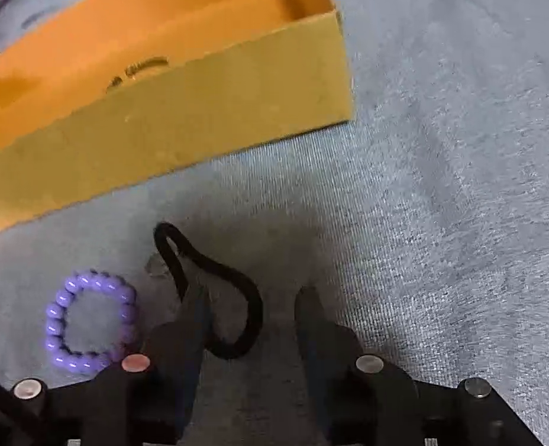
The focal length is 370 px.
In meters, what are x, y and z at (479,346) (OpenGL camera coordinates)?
(0.077, -0.047, -0.115)

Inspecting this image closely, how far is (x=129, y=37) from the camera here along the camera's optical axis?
0.294 metres

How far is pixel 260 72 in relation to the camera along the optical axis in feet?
0.469

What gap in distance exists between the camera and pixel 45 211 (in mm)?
201

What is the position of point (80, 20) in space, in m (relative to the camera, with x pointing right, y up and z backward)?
(-0.180, 0.189, -0.266)

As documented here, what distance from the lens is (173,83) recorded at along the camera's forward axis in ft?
0.460

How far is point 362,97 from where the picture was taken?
7.45 inches

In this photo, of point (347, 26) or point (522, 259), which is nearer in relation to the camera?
point (522, 259)

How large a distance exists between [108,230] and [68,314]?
0.051 meters

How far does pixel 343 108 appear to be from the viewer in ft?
0.550

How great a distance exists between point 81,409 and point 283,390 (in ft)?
0.254

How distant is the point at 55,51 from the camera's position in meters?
0.286

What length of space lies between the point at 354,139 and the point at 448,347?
0.108 metres

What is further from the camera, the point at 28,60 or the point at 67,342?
the point at 28,60

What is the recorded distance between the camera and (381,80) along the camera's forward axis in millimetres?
191

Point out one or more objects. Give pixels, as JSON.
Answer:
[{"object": "black hair tie", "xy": [223, 303]}]

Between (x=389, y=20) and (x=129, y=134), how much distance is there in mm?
186

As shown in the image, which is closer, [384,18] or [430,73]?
[430,73]
